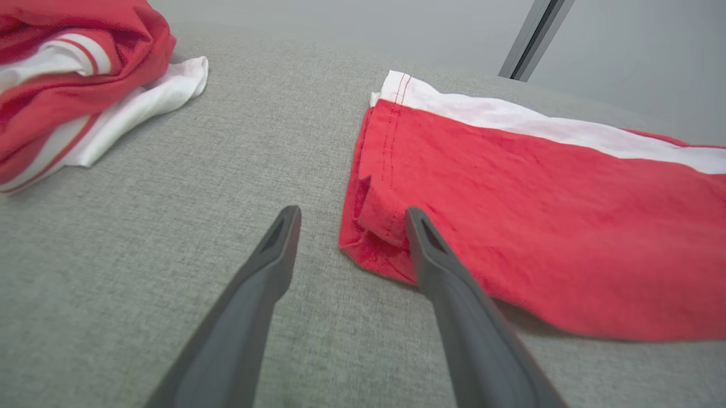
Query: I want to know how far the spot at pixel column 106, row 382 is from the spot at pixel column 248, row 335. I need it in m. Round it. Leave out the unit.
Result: 0.07
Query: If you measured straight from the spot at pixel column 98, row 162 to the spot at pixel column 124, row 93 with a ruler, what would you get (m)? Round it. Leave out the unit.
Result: 0.05
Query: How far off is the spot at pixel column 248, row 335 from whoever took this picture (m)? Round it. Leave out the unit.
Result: 0.07
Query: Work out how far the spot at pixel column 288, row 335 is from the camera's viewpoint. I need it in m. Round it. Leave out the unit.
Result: 0.11
